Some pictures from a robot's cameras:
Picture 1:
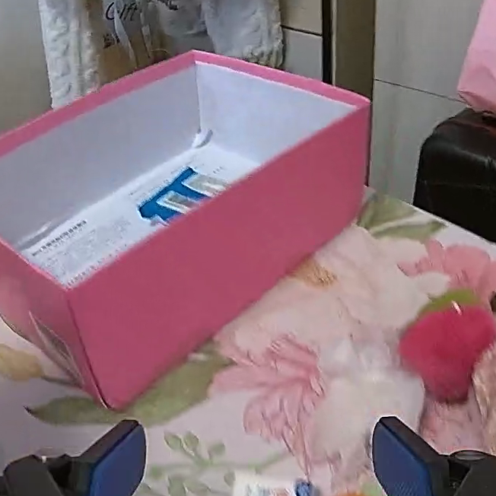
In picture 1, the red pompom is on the right.
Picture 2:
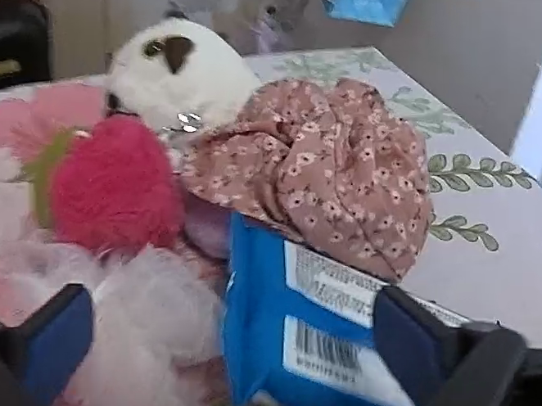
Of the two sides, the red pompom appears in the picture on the left.
